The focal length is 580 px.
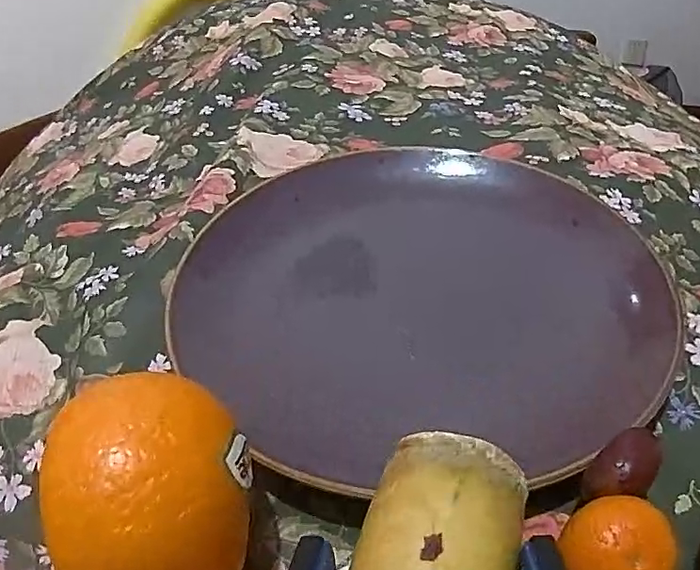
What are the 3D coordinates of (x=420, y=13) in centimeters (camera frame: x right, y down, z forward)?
(6.4, -29.2, 56.7)

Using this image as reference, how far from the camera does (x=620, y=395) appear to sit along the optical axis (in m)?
0.173

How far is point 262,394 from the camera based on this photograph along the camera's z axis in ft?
0.617

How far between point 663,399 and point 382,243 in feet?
0.448

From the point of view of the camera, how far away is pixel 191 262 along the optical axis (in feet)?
0.765

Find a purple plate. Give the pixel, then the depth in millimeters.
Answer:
(430,290), 232 millimeters

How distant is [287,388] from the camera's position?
193 mm

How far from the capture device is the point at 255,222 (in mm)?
258

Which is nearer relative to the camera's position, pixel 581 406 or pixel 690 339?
pixel 581 406

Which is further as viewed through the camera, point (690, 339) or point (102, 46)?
point (102, 46)

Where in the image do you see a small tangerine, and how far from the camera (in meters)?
[618, 554], 0.117 meters

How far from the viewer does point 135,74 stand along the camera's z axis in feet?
1.826

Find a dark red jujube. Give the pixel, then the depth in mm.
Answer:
[628,460], 137 mm

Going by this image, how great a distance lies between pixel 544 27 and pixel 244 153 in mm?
426

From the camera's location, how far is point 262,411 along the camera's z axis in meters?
0.180

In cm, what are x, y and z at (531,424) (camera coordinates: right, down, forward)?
(5.8, 4.4, 17.6)

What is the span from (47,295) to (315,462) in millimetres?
164

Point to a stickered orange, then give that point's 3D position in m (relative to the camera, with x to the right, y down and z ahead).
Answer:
(141, 497), at (-0.046, 0.043, 0.112)

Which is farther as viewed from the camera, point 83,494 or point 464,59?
point 464,59

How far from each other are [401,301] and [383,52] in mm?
337

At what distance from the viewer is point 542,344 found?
207mm
